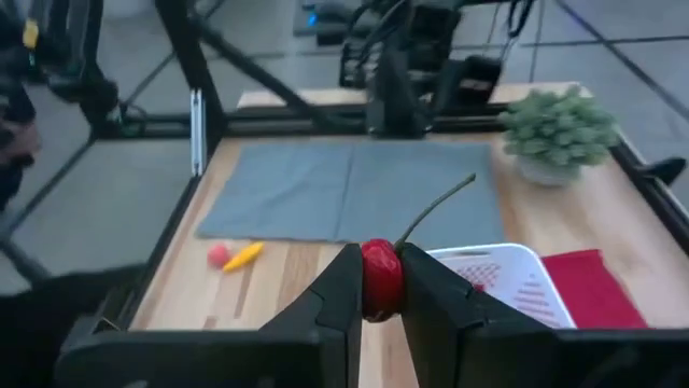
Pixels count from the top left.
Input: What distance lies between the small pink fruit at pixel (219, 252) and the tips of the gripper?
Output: 42.6 centimetres.
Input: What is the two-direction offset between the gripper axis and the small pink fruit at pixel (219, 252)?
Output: 18.7 centimetres to the left / 18.9 centimetres down.
